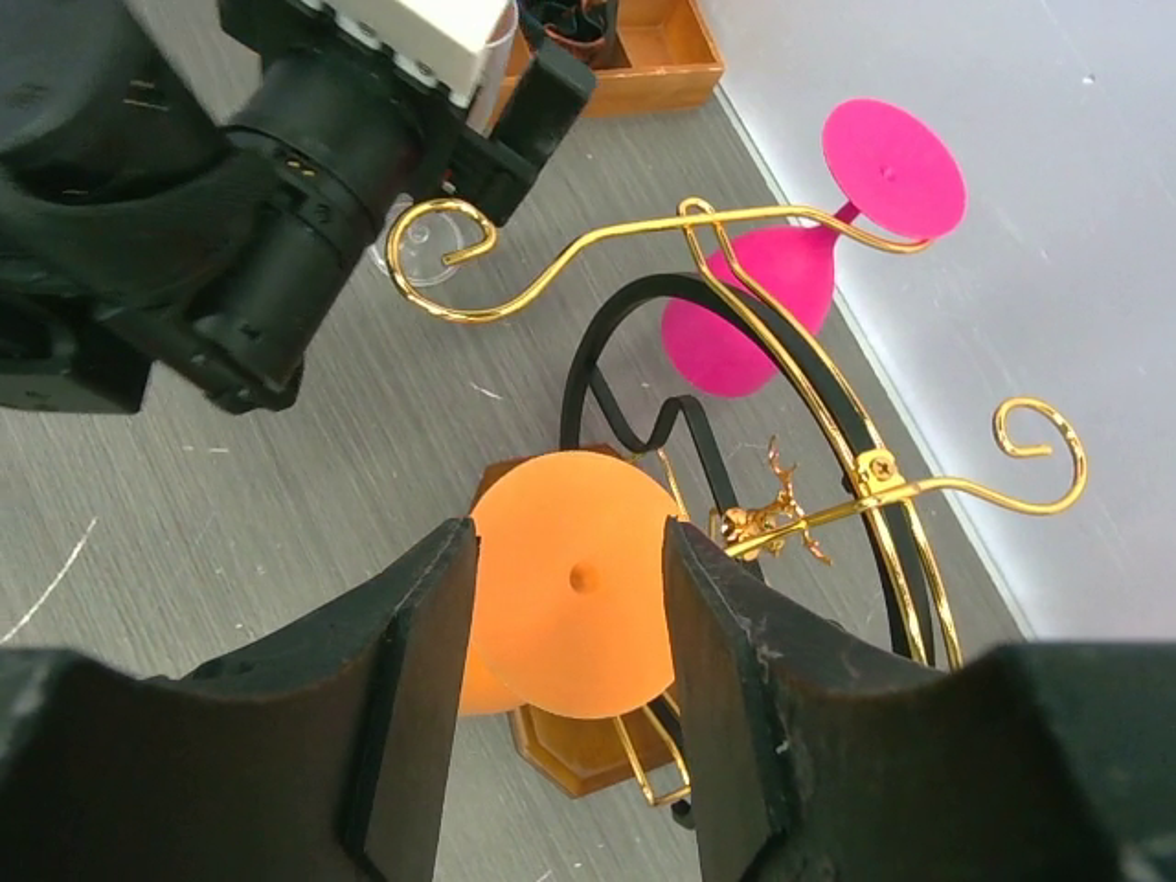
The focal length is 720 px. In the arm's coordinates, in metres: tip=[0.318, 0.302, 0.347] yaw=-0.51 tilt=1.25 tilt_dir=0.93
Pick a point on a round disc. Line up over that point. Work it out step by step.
Round disc: at (570, 633)
Spot straight below the gripper: (493, 583)
Offset right in the picture ≈ 0.022 m
Offset up in the picture ≈ -0.013 m
Picture right, in the arm's axes = (cos(yaw), sin(yaw)) = (cos(-0.51), sin(-0.51)) = (0.873, -0.488)
Picture up, in the arm's axes = (-sin(yaw), cos(yaw)) = (0.488, 0.873)
Move = offset right * picture right + offset up * picture up = 0.022 * (0.873, -0.488) + (-0.013) * (0.488, 0.873) = (0.013, -0.022) m
New position = tip + move = (0.318, 0.302) + (0.013, -0.022) = (0.331, 0.280) m
Distance to move = sqrt(0.013^2 + (-0.022)^2) = 0.026 m
Lined up before the move (within 0.02 m)? 0.026 >= 0.02, so no
